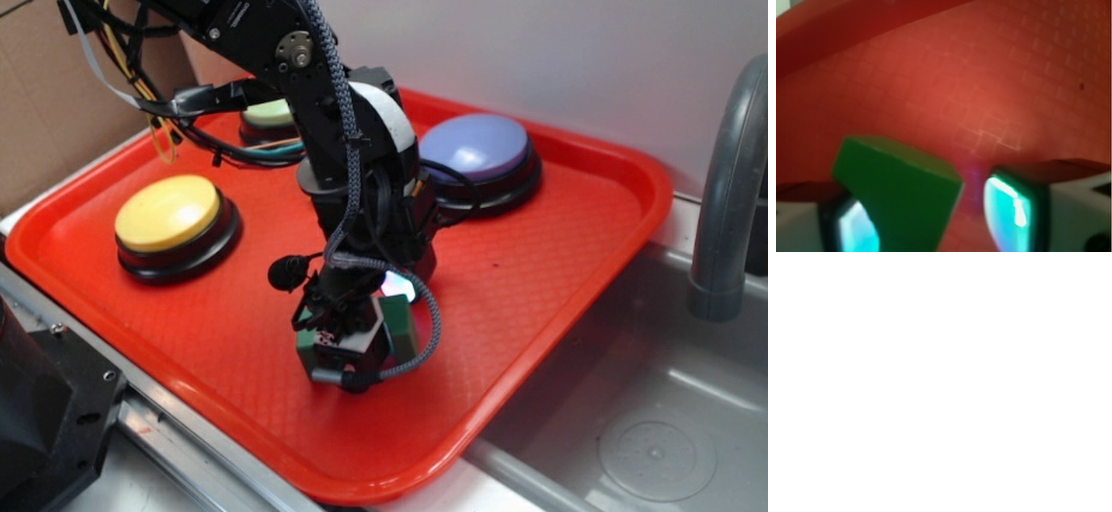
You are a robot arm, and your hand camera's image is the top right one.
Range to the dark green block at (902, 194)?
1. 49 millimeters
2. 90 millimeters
1. 49 millimeters
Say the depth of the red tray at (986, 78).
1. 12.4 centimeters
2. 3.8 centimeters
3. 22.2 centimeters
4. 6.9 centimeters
4. 6.9 centimeters
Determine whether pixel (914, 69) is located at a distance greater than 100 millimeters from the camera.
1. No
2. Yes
1. No
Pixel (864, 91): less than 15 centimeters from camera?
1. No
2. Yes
2. Yes
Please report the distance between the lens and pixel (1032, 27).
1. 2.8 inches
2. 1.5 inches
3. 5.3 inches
1. 2.8 inches
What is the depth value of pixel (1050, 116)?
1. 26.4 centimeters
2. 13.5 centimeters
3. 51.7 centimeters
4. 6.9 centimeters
4. 6.9 centimeters
